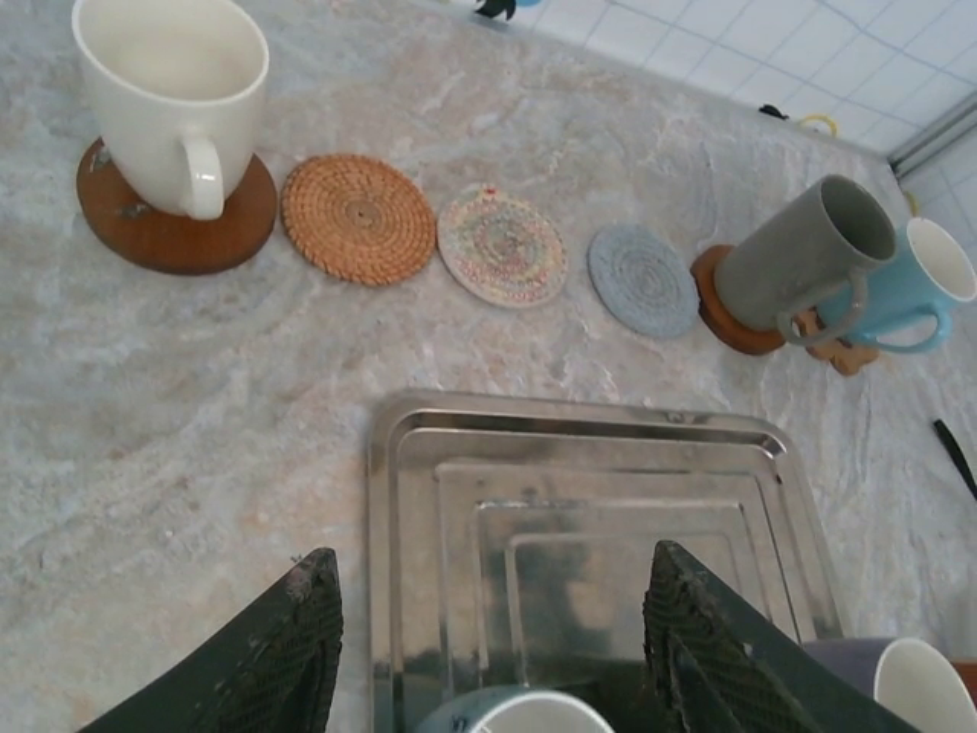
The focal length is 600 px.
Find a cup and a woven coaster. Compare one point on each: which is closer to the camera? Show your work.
Cup: at (174, 69), depth ≈ 32.2 cm
Woven coaster: at (357, 217), depth ≈ 41.0 cm
Depths: 32.2 < 41.0
Answer: cup
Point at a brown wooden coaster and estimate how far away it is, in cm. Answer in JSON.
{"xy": [164, 243], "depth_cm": 34.2}
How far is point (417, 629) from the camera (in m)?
0.32
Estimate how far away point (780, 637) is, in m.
0.06
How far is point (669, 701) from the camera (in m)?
0.08
